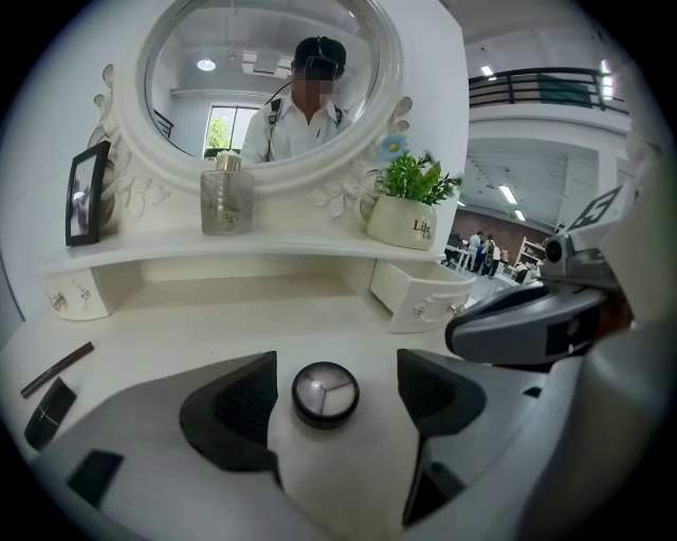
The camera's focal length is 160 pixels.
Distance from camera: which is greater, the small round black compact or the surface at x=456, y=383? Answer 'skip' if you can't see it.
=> The small round black compact is the farther one.
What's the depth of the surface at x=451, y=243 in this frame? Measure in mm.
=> Maybe 4232 mm.
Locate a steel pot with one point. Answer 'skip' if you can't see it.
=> skip
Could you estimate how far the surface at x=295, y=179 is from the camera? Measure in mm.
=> 227 mm from the camera.
